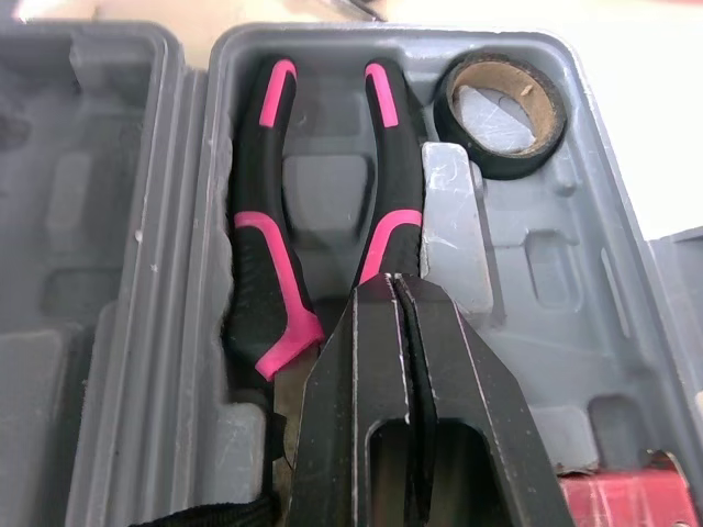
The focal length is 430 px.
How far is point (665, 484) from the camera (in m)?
0.094
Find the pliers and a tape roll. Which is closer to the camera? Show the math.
Pliers: at (253, 220), depth ≈ 11.1 cm
Tape roll: at (499, 168), depth ≈ 13.1 cm
Compare the depths: 11.1 < 13.1
Answer: pliers
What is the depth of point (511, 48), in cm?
13.9
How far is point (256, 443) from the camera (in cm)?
9.5
